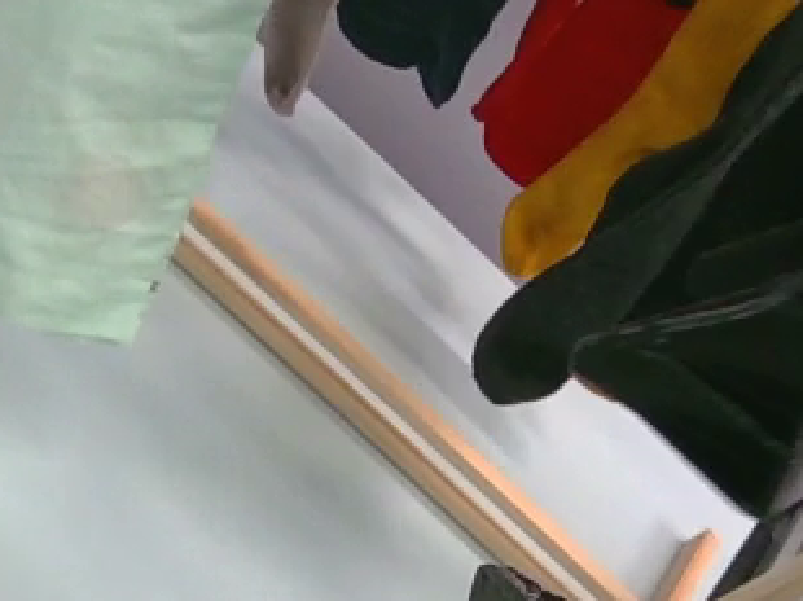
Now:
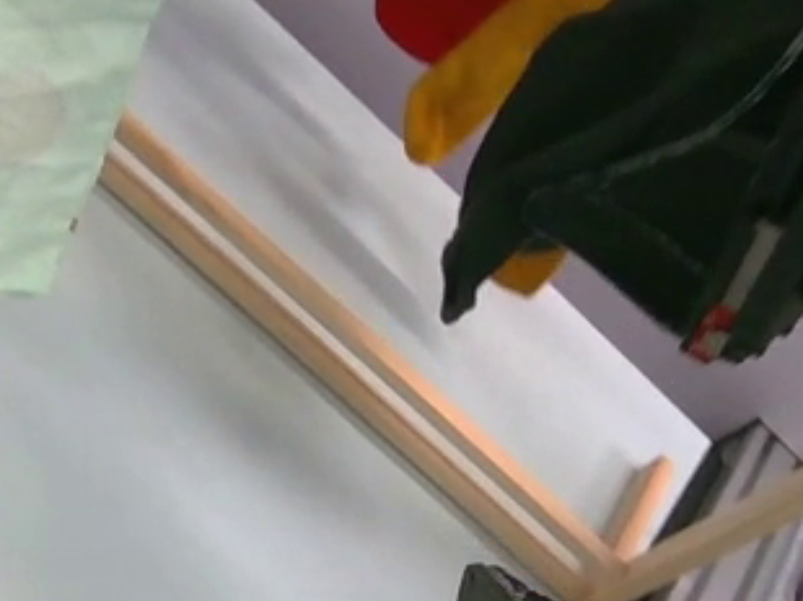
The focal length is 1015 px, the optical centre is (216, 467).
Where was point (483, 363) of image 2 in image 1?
[537, 446]
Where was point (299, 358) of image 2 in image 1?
[360, 430]
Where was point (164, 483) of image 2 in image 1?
[233, 539]
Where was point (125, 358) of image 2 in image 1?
[201, 426]
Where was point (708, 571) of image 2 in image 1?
out of view
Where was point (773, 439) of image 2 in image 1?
out of view
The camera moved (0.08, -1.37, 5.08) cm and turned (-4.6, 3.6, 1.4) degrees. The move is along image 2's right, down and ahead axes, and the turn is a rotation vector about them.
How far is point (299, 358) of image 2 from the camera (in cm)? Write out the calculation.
In image 1: (360, 430)
Lens distortion: small
With the camera's turn undone = (360, 430) rotated by (4.6, -3.6, -1.4) degrees = (294, 346)
Parallax in y = 346 - 358 = -12 px
Pixels from centre = 346 - 467 = -121 px
Depth = (focal length * move down - pixels from centre * move ahead) / parallax = (1015 * (-1.37) - (-121) * 5.08) / (-12) = (-1390.55 - (-614.68)) / (-12) = -775.87 / (-12) = 64.7 cm
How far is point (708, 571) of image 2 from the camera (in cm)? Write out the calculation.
In image 1: out of view, so can't triangulate
Estimated depth ~ 66.7 cm
